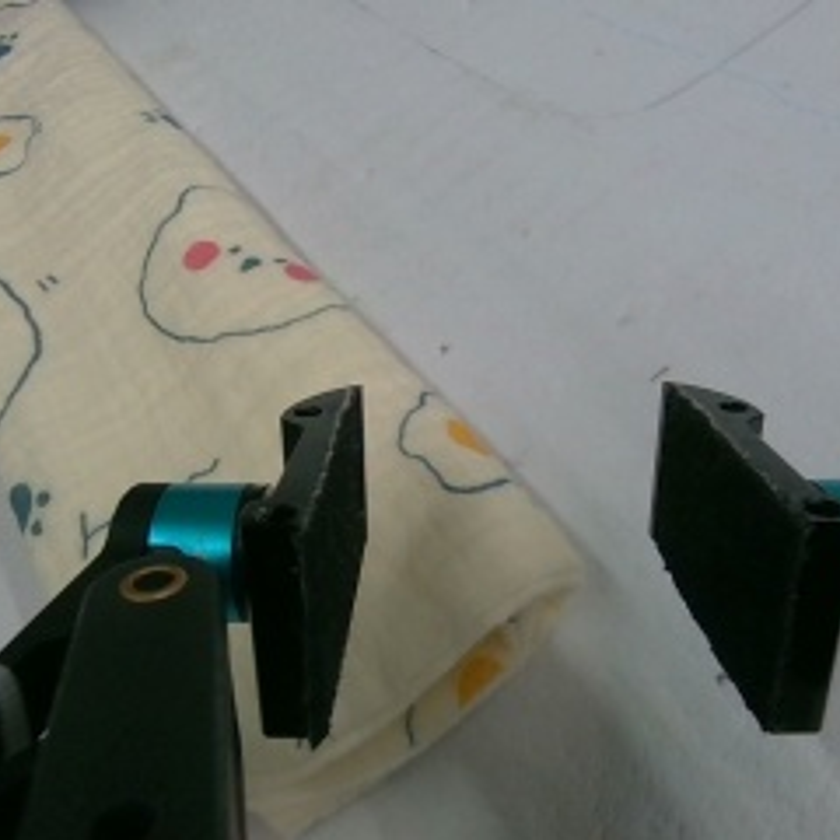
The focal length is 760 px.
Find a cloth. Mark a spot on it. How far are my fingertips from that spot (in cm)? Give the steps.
Where the fingertips would meet: pixel (493, 463), depth ≈ 11.2 cm
Cloth: pixel (141, 323), depth ≈ 16.2 cm
Ahead = object depth - fingertip depth = 16.2 - 11.2 = 5.0 cm
Right of the fingertips ≈ -7.1 cm
Down from the fingertips ≈ -2.7 cm
Straight-line distance = √(ahead² + right² + down²) = √(5.0² + (-7.1)² + (-2.7)²) = 9.1 cm
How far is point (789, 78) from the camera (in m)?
0.180
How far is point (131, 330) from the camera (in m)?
0.163
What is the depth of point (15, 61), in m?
0.237
